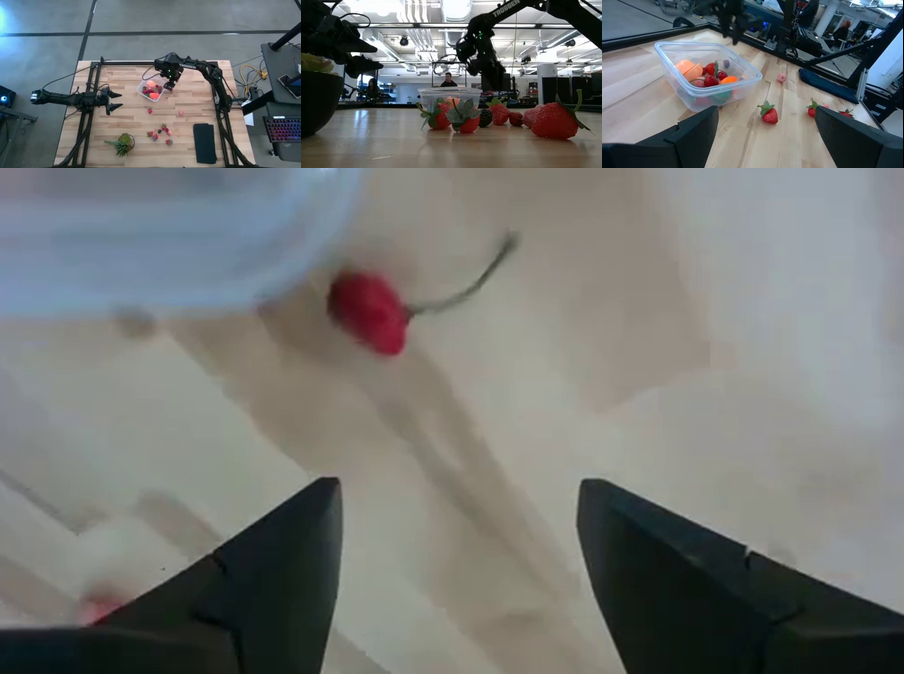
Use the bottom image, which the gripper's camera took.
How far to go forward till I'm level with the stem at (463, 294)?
around 2.6 inches
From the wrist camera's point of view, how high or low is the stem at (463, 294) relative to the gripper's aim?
1.1 inches up
